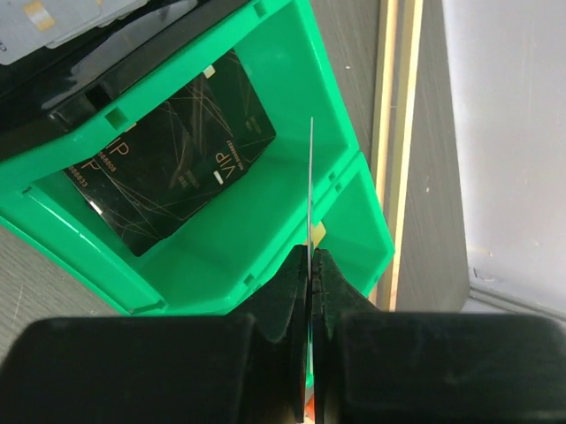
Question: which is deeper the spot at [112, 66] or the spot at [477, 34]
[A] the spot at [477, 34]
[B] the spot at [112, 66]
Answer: [A]

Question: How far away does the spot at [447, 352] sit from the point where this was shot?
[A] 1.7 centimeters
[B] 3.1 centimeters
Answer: [B]

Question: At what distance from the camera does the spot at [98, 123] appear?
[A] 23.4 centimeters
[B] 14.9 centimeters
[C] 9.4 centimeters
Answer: [B]

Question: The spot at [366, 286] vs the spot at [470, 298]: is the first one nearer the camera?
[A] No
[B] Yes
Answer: [B]

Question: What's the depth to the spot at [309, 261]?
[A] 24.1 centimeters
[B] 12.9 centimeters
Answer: [B]

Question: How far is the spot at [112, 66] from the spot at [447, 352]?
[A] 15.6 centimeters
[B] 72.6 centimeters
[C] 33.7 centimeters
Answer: [A]

